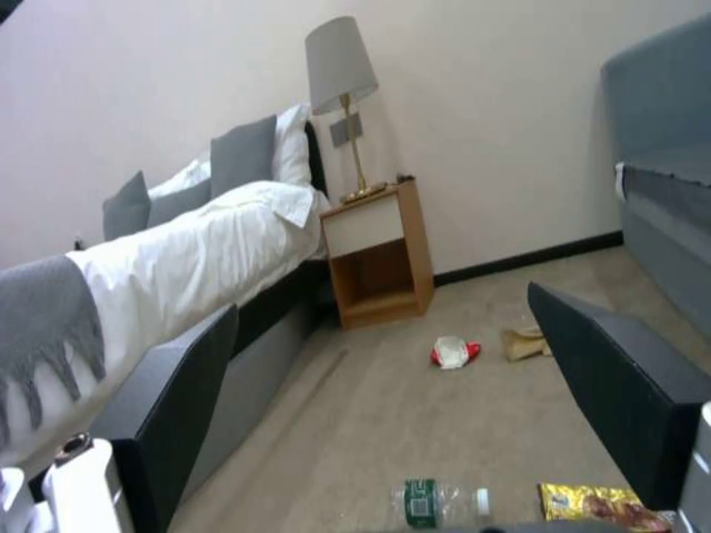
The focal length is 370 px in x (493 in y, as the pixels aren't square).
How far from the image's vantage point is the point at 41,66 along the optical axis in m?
2.590

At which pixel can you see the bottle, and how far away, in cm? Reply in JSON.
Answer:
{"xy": [437, 502], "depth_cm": 64.7}

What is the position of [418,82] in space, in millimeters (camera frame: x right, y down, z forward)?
(294, -640, 1722)

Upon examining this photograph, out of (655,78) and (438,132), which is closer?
(655,78)

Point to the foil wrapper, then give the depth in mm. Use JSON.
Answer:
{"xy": [600, 504], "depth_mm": 573}

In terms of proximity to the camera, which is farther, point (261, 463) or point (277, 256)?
point (277, 256)

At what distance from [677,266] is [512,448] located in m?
0.534

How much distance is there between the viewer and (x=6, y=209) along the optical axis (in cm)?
308.6

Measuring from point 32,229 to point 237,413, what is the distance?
10.030ft

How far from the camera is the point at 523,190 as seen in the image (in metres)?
1.645

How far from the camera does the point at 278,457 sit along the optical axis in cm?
100.7

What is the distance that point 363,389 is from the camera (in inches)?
47.26

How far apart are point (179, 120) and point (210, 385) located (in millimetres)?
2504

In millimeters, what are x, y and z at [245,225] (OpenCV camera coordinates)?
(-388, -100, 1287)

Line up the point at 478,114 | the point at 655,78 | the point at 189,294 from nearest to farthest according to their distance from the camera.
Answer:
1. the point at 189,294
2. the point at 655,78
3. the point at 478,114

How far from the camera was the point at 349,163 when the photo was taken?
193.4cm

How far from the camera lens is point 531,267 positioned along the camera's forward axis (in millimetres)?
1666

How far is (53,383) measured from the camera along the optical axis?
676 millimetres

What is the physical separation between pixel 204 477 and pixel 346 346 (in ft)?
2.265
